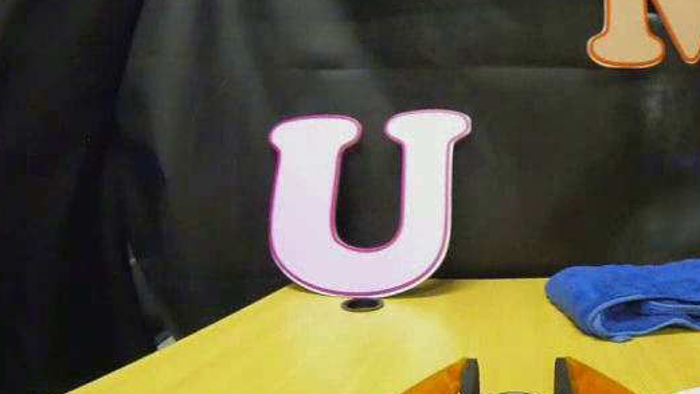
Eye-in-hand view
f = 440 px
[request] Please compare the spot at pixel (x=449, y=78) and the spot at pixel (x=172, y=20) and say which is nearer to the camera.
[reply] The spot at pixel (x=449, y=78)
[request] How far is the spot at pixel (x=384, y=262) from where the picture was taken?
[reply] Roughly 60 centimeters
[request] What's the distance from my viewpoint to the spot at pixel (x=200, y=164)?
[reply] Roughly 73 centimeters
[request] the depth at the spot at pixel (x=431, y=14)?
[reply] Roughly 58 centimeters
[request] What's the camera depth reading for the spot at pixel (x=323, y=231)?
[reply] Roughly 63 centimeters
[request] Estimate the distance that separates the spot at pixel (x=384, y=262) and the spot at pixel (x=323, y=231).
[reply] Roughly 10 centimeters
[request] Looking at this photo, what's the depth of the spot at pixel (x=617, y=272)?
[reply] Roughly 45 centimeters
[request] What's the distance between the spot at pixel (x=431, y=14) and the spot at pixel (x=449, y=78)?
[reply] Roughly 12 centimeters
